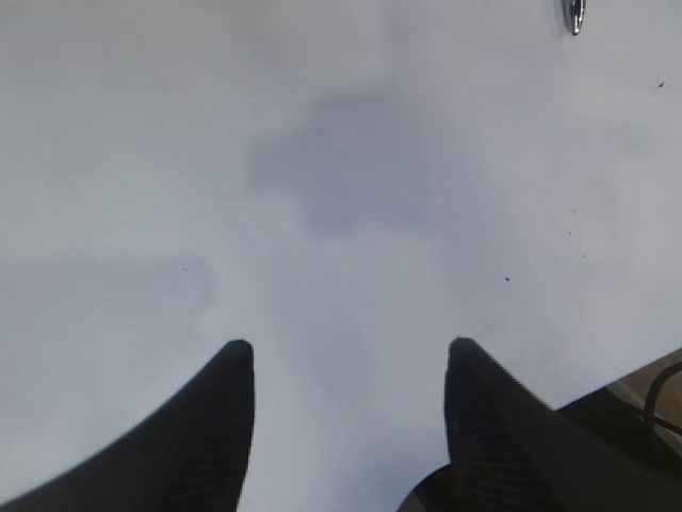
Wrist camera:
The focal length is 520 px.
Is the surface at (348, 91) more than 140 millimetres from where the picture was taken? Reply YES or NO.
YES.

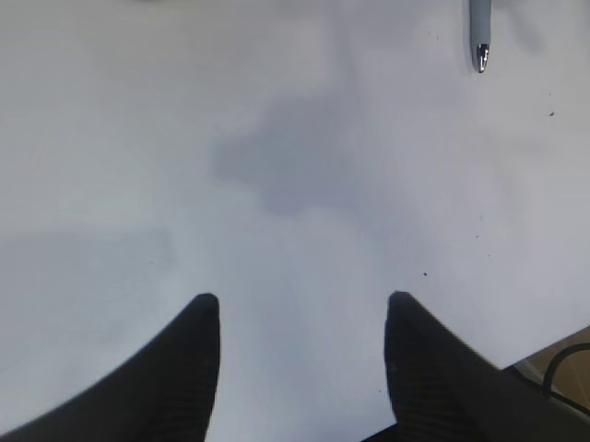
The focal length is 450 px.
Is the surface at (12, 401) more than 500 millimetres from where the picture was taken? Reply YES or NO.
NO.

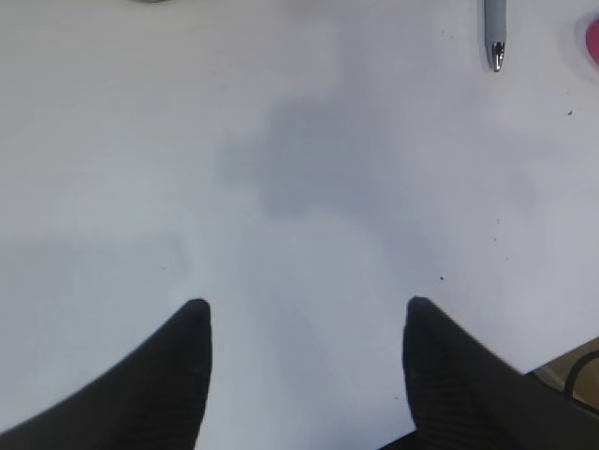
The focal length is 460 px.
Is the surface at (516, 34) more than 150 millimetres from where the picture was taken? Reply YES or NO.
YES.

